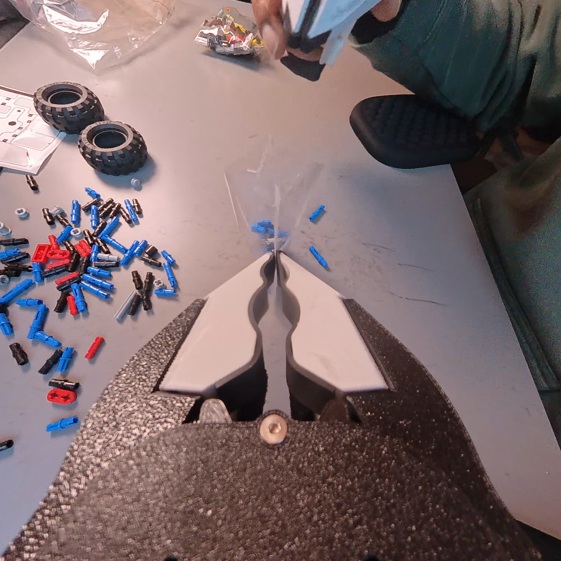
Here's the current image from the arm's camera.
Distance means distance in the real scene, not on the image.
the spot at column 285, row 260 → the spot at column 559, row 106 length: 402 millimeters
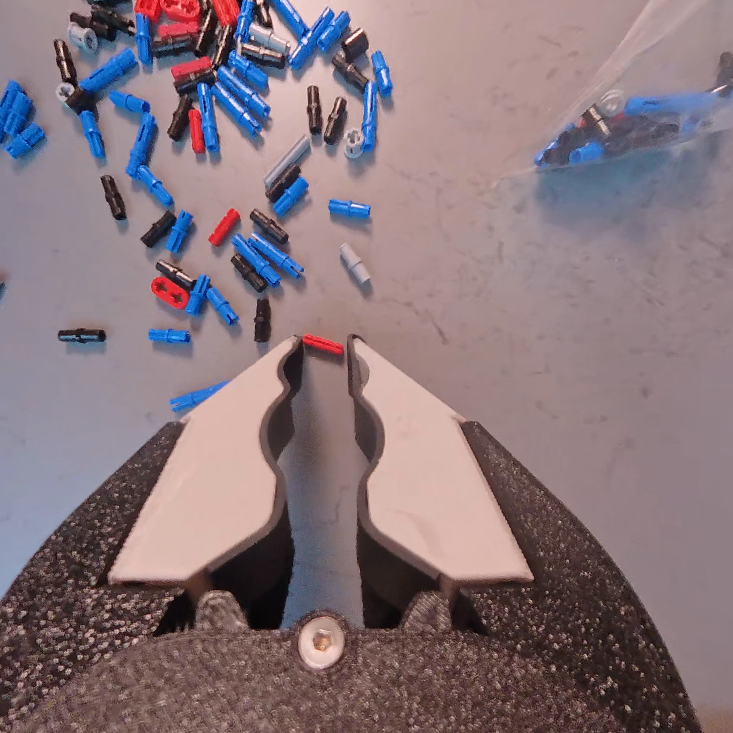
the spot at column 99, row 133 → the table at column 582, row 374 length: 206 millimeters
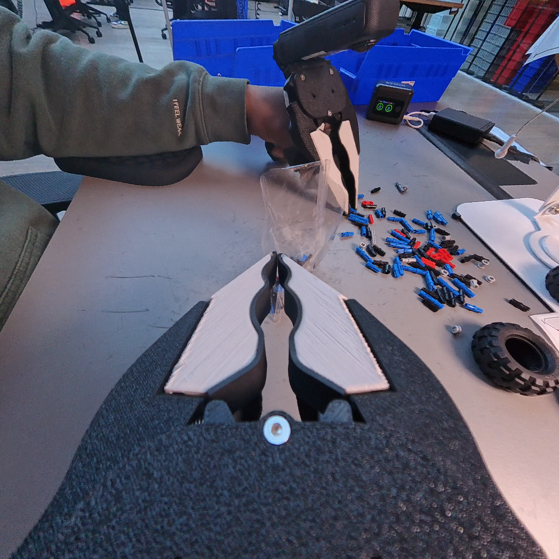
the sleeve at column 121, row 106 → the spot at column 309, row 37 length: 217 millimeters
